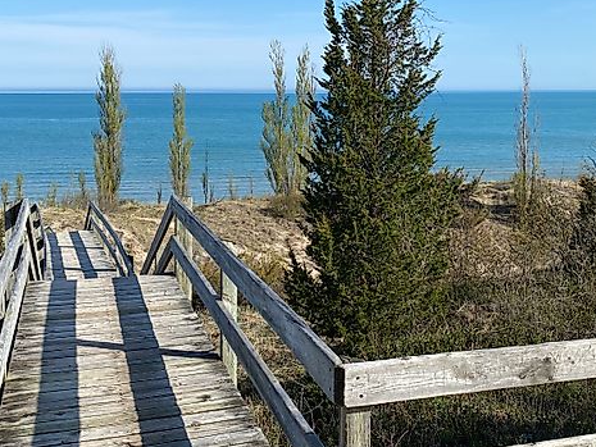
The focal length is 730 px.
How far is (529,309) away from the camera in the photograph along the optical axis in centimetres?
987

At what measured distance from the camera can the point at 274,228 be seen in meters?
22.1

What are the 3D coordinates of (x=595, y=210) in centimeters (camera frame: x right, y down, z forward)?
(605, -24, 1445)

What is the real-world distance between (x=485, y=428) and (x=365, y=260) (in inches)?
158

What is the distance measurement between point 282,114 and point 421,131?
19.9 metres

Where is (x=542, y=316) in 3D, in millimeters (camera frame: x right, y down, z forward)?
(3288, 1260, 9710)

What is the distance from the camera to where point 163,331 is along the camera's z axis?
7056 mm

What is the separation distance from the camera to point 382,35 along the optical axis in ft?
36.5

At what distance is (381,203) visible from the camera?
1078 centimetres

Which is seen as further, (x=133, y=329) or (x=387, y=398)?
(x=133, y=329)

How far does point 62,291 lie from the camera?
894cm

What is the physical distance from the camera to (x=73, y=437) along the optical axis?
4786 millimetres

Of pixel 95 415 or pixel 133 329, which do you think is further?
pixel 133 329

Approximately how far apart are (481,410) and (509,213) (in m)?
16.4

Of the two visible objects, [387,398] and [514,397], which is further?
[514,397]

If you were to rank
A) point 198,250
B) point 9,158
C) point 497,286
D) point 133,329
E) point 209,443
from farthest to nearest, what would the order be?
point 9,158
point 198,250
point 497,286
point 133,329
point 209,443

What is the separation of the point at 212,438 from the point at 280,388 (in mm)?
949

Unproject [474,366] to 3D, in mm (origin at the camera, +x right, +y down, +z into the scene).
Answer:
(713, 576, 2951)

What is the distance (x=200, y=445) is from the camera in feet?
14.9

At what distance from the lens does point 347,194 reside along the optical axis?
10.7 metres

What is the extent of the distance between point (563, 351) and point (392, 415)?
4240 millimetres

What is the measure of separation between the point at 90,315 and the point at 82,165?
55.4 m

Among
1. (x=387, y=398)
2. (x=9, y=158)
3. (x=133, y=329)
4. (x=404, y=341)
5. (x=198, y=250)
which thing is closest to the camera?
(x=387, y=398)
